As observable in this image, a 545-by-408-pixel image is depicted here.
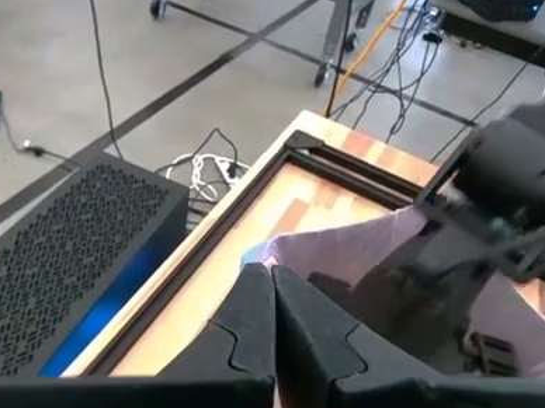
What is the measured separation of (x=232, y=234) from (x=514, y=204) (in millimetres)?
458

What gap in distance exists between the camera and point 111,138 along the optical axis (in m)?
2.00

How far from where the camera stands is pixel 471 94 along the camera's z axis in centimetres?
282.7

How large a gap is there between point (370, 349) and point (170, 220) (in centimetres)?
94.5

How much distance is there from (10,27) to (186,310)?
2650mm

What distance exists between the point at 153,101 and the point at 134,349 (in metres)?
1.91

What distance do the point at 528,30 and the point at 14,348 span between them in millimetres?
1095

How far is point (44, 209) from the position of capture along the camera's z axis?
900 mm

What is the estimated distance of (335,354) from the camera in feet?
0.21

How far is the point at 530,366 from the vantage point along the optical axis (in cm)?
37.9

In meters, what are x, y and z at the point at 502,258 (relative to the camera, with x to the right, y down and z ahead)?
(0.134, 0.032, 0.277)

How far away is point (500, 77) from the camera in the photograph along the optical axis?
10.150ft

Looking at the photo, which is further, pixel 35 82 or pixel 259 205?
pixel 35 82

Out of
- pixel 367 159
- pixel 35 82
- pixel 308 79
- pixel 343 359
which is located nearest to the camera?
pixel 343 359

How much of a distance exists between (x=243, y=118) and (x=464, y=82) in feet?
5.01

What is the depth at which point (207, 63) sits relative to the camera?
2.61 m

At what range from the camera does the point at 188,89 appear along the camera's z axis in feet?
7.83

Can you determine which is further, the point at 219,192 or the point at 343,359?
the point at 219,192

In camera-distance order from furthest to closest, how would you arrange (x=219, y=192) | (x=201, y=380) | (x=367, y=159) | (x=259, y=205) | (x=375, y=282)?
1. (x=219, y=192)
2. (x=367, y=159)
3. (x=259, y=205)
4. (x=375, y=282)
5. (x=201, y=380)

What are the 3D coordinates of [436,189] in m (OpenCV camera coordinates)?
(0.108, -0.009, 0.312)

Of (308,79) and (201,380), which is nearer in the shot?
(201,380)

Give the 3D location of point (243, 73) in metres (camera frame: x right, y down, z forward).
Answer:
(-0.169, -0.748, 2.609)

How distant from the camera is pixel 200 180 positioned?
74.49 inches
